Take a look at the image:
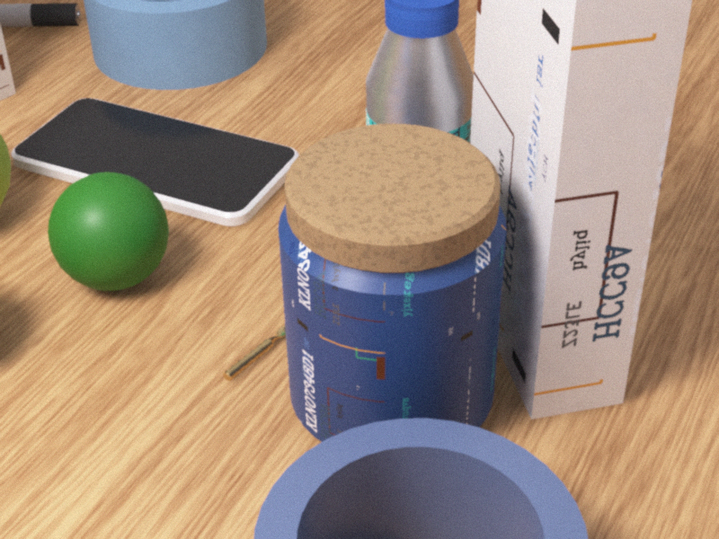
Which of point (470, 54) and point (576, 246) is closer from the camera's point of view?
point (576, 246)

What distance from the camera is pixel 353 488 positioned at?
1.286ft

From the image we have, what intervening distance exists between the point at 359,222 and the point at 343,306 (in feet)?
0.100

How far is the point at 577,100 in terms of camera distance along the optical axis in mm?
376

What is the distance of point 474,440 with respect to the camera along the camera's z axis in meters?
0.390

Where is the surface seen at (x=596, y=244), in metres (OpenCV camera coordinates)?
(0.084, -0.009, 0.415)

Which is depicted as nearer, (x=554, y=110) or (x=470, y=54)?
(x=554, y=110)

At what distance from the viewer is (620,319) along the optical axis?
44.1 cm

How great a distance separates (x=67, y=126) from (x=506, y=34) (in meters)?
0.295

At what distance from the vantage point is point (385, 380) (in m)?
0.414

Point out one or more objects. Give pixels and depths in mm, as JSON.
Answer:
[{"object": "battery", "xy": [39, 14], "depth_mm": 733}, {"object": "phone", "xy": [160, 158], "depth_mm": 604}]

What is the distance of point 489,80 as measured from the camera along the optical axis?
45.2 centimetres

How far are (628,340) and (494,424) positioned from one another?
0.062 m

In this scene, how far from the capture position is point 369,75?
492 millimetres

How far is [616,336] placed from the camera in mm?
446

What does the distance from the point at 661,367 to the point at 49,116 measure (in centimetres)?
36.5

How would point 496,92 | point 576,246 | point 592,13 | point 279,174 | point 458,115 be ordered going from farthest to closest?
point 279,174 → point 458,115 → point 496,92 → point 576,246 → point 592,13

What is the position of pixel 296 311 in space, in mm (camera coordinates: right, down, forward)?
(-23, 15, 419)
